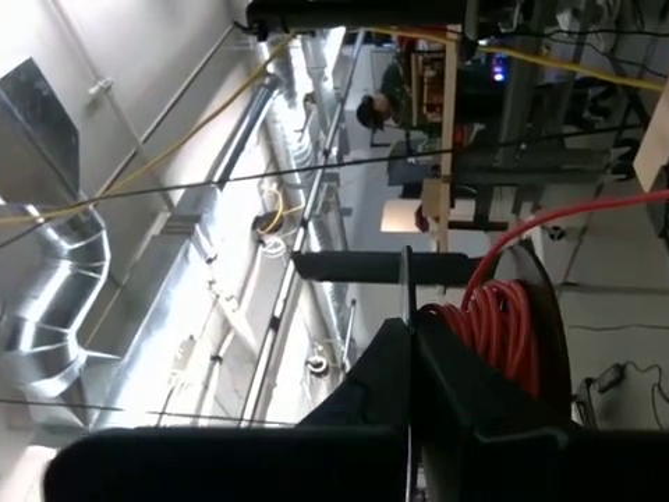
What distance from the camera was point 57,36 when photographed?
2694mm

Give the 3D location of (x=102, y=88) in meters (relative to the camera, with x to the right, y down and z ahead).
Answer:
(-1.474, -1.036, 3.000)

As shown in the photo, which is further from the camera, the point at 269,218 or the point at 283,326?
the point at 269,218

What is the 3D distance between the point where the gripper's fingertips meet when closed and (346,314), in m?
5.306

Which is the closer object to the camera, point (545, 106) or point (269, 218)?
point (545, 106)

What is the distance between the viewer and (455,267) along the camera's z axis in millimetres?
1782

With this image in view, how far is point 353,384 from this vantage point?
0.068 m

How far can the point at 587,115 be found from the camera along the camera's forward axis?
2527mm

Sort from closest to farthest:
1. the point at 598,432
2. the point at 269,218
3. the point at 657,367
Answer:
the point at 598,432
the point at 657,367
the point at 269,218

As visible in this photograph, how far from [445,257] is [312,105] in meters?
3.927

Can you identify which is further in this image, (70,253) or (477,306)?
(70,253)

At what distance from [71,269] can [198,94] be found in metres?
2.357

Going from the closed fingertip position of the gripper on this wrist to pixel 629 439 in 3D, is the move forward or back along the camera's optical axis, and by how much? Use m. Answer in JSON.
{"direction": "back", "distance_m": 0.075}

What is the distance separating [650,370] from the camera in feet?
6.462

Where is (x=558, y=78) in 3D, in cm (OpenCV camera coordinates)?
(114.7, -88.3, 222.4)

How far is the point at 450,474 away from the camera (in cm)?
6.8

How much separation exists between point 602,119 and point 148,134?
3071mm

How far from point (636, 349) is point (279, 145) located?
4079mm

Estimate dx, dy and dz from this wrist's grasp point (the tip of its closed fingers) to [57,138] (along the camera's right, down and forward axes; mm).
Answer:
(-1215, -507, 1944)

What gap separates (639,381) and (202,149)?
11.979ft

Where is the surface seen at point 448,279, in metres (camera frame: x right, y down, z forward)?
(0.463, 0.116, 1.807)

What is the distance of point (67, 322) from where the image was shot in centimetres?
222.0

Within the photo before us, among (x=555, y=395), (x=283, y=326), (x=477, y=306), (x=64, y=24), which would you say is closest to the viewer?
(x=555, y=395)

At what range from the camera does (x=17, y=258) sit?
228.1 centimetres

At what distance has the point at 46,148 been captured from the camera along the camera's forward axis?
199.1 centimetres

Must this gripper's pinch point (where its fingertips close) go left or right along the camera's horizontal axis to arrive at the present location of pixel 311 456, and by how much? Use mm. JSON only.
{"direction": "left", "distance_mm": 21}

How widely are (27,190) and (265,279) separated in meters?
2.806
